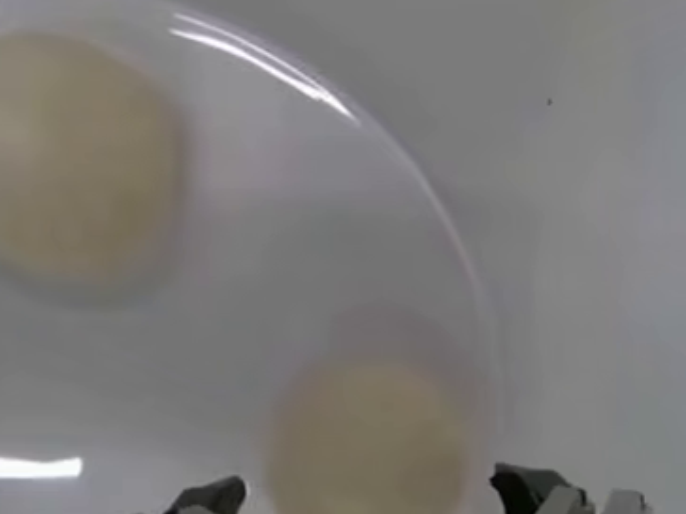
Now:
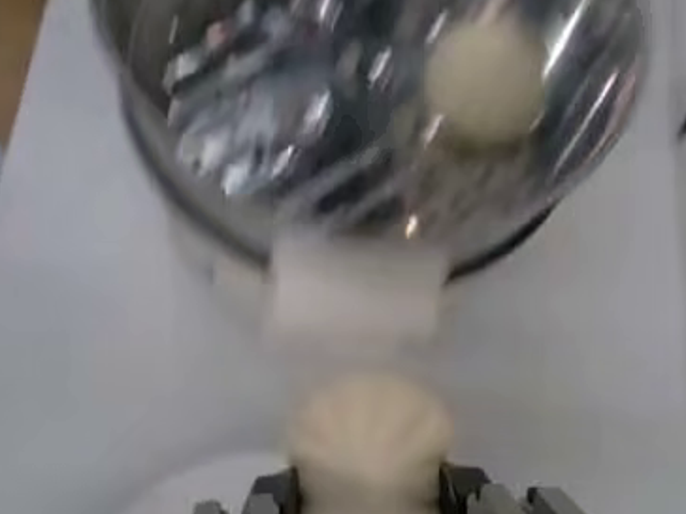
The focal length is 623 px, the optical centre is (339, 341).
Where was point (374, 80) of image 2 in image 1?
out of view
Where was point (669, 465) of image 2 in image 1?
out of view
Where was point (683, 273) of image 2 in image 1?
out of view
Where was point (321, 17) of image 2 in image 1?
out of view
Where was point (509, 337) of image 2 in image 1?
out of view
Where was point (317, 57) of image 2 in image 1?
out of view
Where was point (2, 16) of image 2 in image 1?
out of view
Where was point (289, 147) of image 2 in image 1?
out of view
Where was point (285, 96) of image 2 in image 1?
out of view
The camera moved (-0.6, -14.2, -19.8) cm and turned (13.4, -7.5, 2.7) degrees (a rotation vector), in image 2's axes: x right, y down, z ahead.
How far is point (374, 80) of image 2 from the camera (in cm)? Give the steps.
Match in image 1: out of view, so can't triangulate
Estimated depth ≈ 39.2 cm
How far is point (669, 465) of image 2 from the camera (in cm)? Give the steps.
Match in image 1: out of view, so can't triangulate
Estimated depth ≈ 52.1 cm
